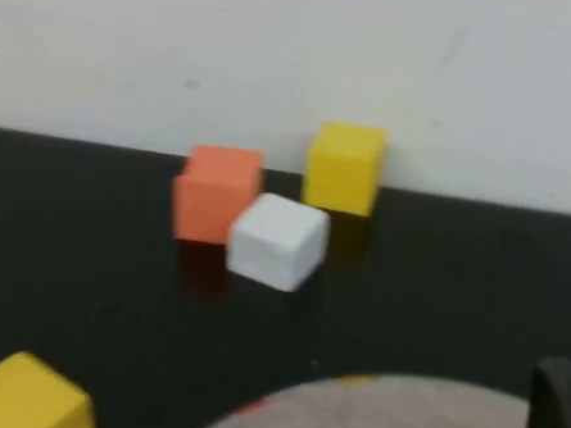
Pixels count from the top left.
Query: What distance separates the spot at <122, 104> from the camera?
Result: ~459 mm
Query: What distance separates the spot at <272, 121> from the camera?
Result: ~442 mm
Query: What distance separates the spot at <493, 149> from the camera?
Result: ~419 mm
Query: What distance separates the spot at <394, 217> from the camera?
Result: ~412 mm
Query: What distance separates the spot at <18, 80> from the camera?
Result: ~468 mm
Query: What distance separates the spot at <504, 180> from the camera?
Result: ~427 mm
